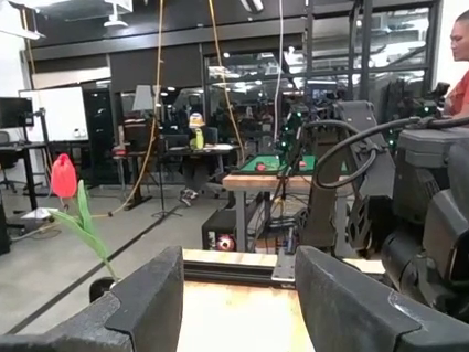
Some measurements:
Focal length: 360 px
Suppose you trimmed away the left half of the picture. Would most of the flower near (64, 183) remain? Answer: No.
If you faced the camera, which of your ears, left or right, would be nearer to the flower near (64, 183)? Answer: Right.
